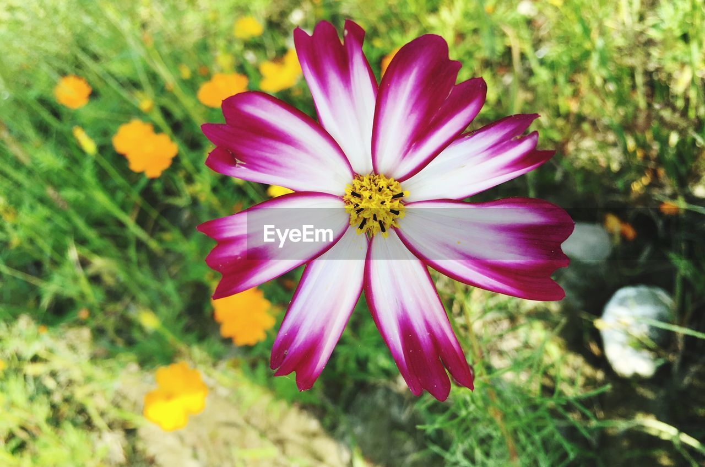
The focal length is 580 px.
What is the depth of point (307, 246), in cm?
11.5
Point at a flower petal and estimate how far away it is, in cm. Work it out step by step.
Position in the image: (491, 242)
Endpoints: (400, 226), (568, 258)
Size in the image = √((568 − 400)² + (258 − 226)²) = 171 px
Actual size ≈ 3.3 cm
Distance from the camera = focal length × actual size / size in the image = 580 × 3.3 / 171 = 11.2 cm
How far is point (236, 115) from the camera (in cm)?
11.3
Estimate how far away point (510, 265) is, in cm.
11.1
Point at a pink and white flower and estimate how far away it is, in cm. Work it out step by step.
Position in the image: (382, 204)
Endpoints: (238, 94), (551, 300)
Size in the image = √((551 − 238)² + (300 − 94)²) = 375 px
Actual size ≈ 7.4 cm
Distance from the camera = focal length × actual size / size in the image = 580 × 7.4 / 375 = 11.4 cm
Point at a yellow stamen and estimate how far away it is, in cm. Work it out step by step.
Position in the image: (374, 203)
Endpoints: (359, 175), (388, 234)
Size in the image = √((388 − 359)² + (234 − 175)²) = 66 px
Actual size ≈ 1.4 cm
Distance from the camera = focal length × actual size / size in the image = 580 × 1.4 / 66 = 12.3 cm
